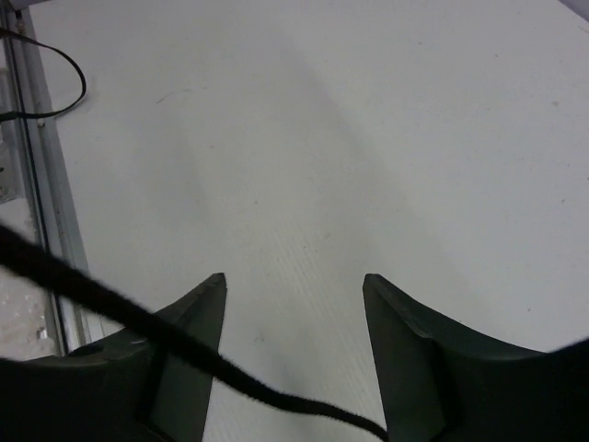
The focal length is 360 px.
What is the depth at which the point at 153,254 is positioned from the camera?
0.329 metres

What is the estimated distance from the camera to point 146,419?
0.235 ft

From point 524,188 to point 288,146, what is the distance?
254 millimetres

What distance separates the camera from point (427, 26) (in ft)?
1.658

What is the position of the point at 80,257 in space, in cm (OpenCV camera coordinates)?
(-19.8, 3.0, 32.4)

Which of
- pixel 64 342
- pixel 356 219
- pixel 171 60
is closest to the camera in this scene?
pixel 64 342

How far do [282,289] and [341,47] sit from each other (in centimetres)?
34.0

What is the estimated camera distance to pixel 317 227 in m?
0.349

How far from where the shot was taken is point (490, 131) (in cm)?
41.5

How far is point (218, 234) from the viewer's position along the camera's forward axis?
0.341 metres

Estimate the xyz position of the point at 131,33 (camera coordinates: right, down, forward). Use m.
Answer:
(-0.224, -0.254, 0.479)

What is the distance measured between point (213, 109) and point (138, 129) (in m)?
0.085

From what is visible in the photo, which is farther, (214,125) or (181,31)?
(181,31)

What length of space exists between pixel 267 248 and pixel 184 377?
0.794 feet

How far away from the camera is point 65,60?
45.1 centimetres

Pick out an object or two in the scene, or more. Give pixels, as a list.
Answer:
- thin black cable [110,304]

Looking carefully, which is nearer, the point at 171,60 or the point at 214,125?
the point at 214,125

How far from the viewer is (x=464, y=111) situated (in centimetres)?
42.9
